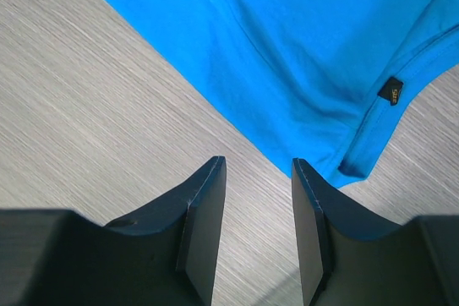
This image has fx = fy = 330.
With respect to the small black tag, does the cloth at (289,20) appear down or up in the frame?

Up

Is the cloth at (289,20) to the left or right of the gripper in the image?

Right

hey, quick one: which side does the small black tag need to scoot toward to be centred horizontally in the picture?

Left

